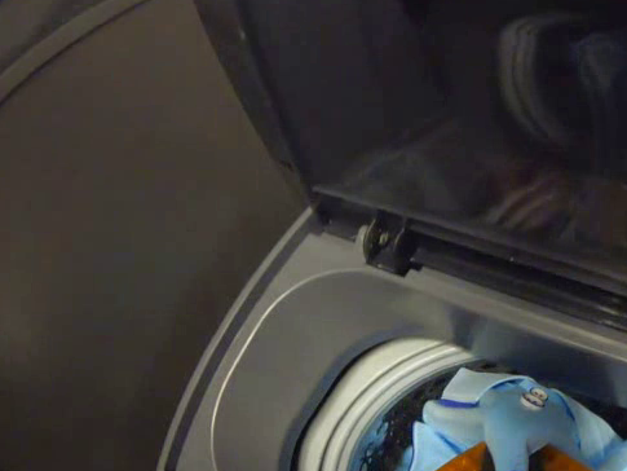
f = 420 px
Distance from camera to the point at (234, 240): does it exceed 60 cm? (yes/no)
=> No
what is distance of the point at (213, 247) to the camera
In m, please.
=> 0.286
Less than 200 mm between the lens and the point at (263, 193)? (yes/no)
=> No
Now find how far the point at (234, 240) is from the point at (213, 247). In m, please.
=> 0.018
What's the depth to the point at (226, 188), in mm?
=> 280
